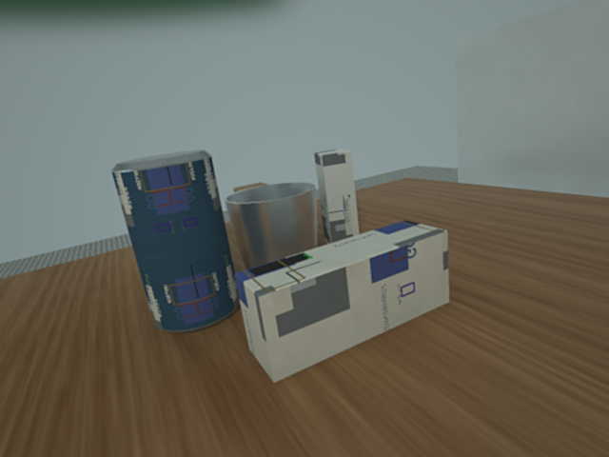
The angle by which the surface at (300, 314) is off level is 90 degrees.
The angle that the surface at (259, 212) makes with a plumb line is 3 degrees.
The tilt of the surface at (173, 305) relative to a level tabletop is 90 degrees.
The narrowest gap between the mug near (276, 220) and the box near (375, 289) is 7.0 cm.
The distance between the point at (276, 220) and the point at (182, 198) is 8.8 cm.
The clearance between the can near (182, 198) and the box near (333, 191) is 11.6 cm.
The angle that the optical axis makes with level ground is 16 degrees.
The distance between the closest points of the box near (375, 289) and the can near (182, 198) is 4.3 cm.
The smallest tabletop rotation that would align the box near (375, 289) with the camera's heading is 64 degrees.
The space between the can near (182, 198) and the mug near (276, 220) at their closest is 2.1 cm.
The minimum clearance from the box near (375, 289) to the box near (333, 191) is 10.1 cm.
